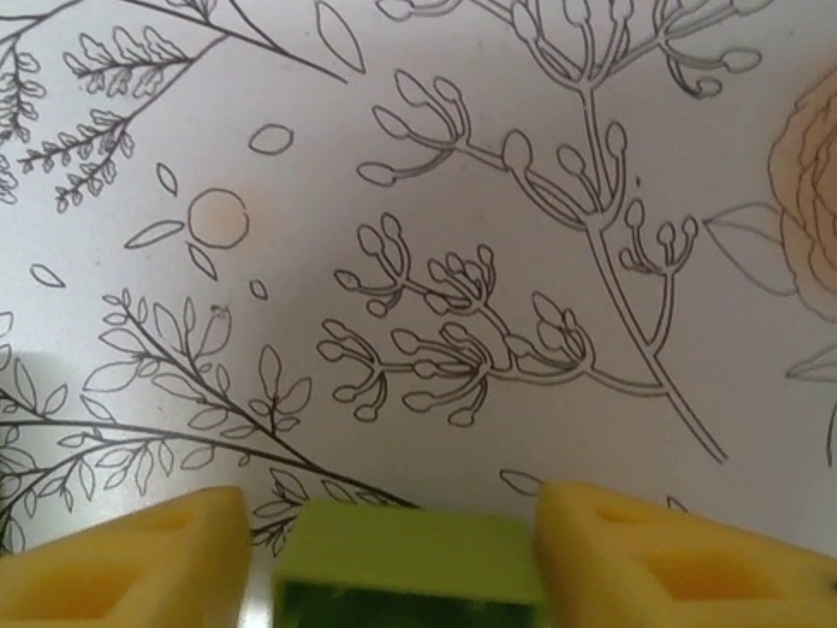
Prompt: whats the distance gripper tips -> the green lego at <382, 587>
Response: 1.7cm

